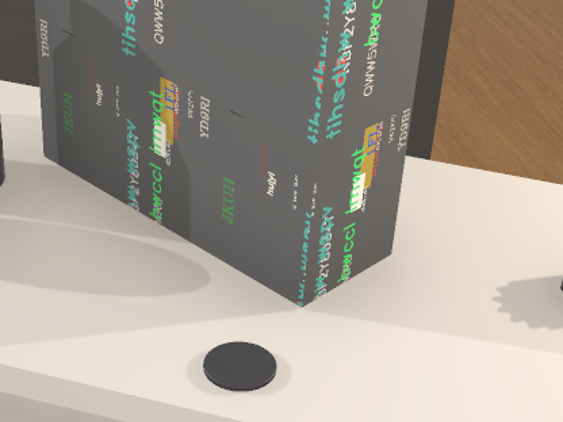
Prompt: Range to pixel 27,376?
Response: Around 370 millimetres.

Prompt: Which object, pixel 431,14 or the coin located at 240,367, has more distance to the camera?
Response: Pixel 431,14.

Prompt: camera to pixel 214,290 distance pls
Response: Around 416 millimetres.

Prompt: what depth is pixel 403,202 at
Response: Around 483 millimetres.

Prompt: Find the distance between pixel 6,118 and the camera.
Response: Around 527 millimetres.

